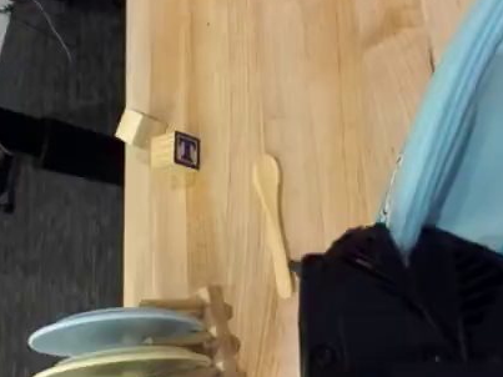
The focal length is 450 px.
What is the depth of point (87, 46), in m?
2.246
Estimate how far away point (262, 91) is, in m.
0.372
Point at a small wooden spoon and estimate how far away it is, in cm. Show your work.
Position in the image: (266, 166)
Opposite edges: (264, 155), (279, 295)
Size in the image = sqrt((279 - 264)^2 + (295 - 155)^2) = 141 px
Real size: about 10.8 cm
Depth = focal length * real size / size in the image = 450 * 10.8 / 141 = 34.5 cm
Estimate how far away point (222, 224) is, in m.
0.374
